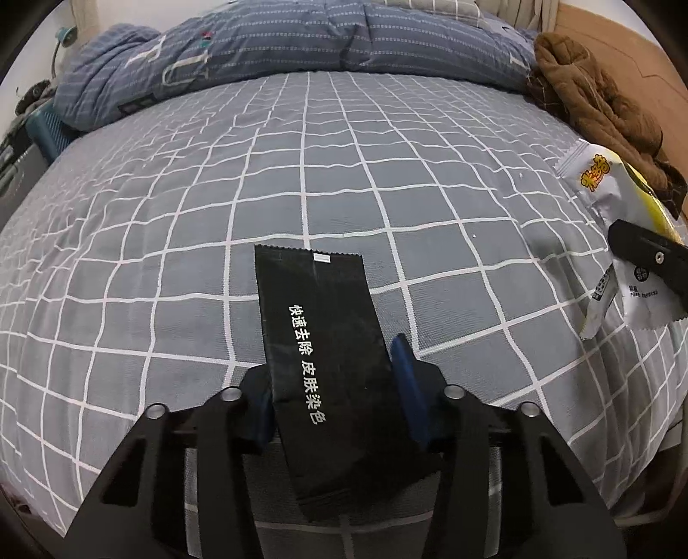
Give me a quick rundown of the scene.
A bed with a grey and white grid-patterned cover fills most of the view, with a rolled or heaped blue patterned quilt at the far end. A black packet with white Chinese text is between the gripper jaws in front, and a white and yellow packet is at another dark gripper-like part on the right. Some brown fabric lies by the headboard side.
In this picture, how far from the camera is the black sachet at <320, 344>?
3.8 inches
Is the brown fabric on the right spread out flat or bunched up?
Bunched up
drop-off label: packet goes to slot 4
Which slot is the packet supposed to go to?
Slot 4
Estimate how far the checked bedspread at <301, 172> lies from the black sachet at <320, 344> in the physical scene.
5.6 inches
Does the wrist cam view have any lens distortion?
Yes, fisheye-style curving and dark corners
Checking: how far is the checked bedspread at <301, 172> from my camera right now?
7.4 inches
